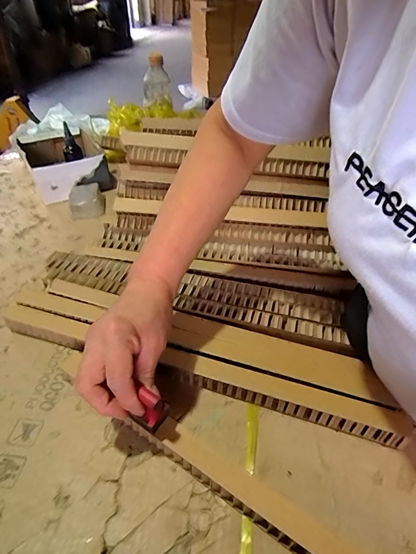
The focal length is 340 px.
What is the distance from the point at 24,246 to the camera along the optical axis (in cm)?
61.2

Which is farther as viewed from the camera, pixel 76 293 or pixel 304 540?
pixel 76 293

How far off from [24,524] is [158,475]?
12.1 centimetres

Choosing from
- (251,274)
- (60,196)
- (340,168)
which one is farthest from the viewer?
(60,196)

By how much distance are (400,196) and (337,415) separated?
0.765ft

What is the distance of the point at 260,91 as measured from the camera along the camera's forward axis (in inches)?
12.36

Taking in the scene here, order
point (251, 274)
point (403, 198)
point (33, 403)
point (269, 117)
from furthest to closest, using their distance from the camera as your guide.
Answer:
point (251, 274) > point (33, 403) > point (269, 117) > point (403, 198)

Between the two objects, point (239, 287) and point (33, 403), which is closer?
point (33, 403)

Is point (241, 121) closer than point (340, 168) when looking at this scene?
No

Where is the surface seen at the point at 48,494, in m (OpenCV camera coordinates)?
(-0.148, 0.202, 0.305)

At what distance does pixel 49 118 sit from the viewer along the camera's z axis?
3.256 ft

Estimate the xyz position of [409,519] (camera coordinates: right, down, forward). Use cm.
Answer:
(17.8, 21.4, 29.7)

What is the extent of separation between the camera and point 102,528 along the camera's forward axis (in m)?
0.286

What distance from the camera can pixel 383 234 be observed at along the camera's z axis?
0.741 feet

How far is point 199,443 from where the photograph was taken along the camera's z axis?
331mm

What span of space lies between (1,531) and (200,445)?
0.186 meters

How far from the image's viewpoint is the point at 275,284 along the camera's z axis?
514 millimetres

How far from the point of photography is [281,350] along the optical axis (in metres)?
0.417

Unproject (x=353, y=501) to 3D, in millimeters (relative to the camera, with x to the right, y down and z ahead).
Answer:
(133, 205, 308)

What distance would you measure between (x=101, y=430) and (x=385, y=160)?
1.150 feet

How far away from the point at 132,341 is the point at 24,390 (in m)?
0.182

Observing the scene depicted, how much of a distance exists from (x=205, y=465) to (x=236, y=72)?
37.8 cm

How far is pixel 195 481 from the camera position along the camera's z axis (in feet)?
1.039
